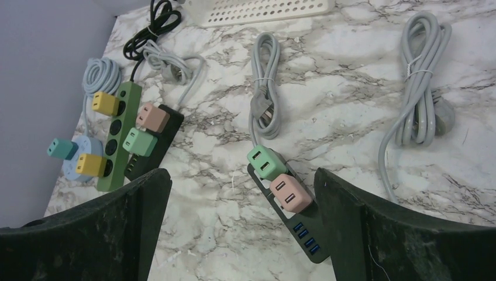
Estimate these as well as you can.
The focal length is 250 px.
Q1. In the camera image, with column numbers increasing rightward, does the black power strip at pixel <141, 164> have a larger or smaller column number than the gripper?
A1. Smaller

Q2. Excluding the object nearer the right edge of the view, which one remains, the plug at pixel <265, 162> or the black power strip at pixel <141, 164>?
A2. The black power strip

